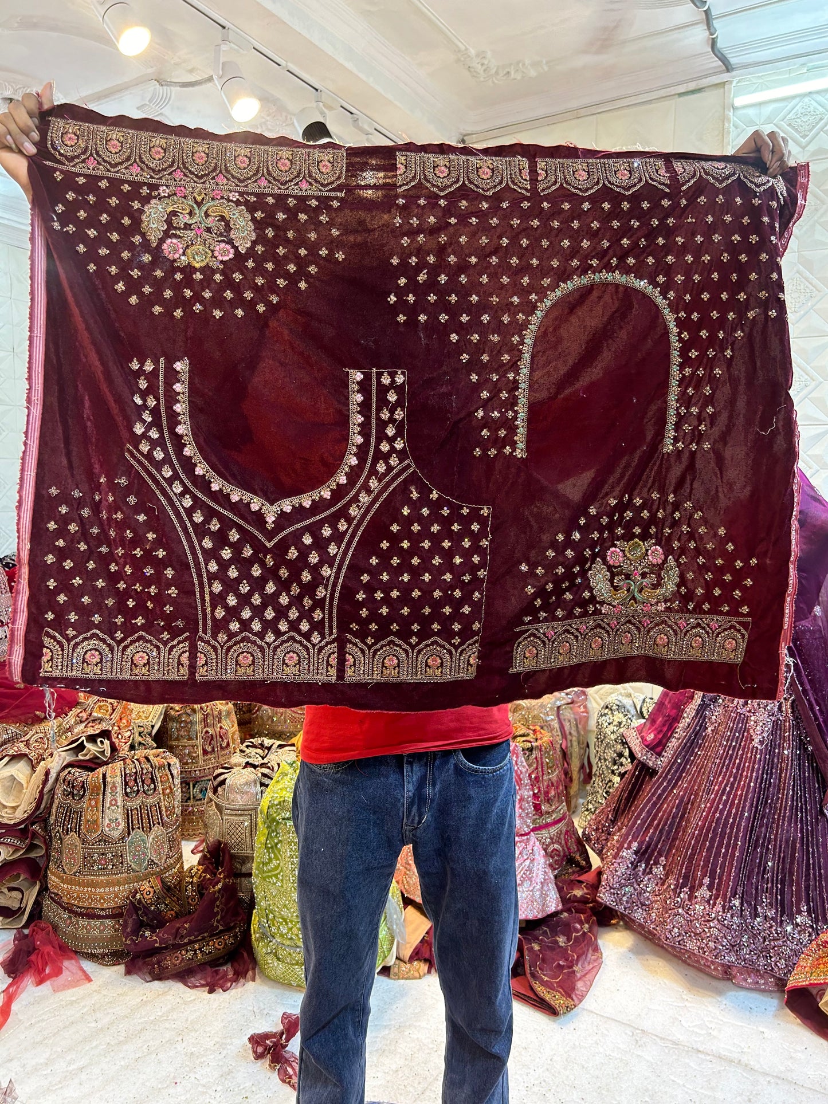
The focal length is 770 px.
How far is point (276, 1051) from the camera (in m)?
1.83
